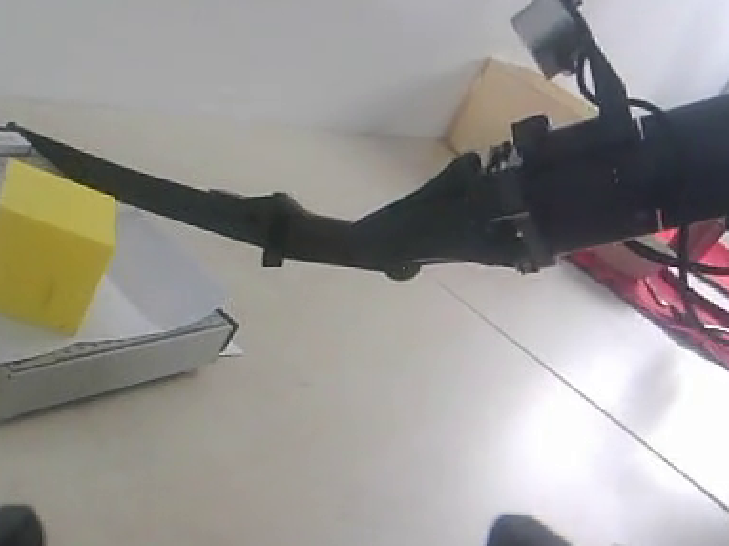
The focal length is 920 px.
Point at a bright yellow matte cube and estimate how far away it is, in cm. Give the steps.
Location: (48, 241)
Opposite edges: (24, 319), (70, 182)
Size in pixels = sqrt((70 - 24)^2 + (319 - 182)^2) = 145 px
Actual size: about 7.9 cm
Distance = focal length * actual size / size in pixels = 920 * 7.9 / 145 = 50.1 cm
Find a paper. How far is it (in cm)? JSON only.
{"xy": [155, 291], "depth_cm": 57.3}
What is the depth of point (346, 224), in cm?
53.7
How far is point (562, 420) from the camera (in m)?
0.796
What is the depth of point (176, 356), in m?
0.560
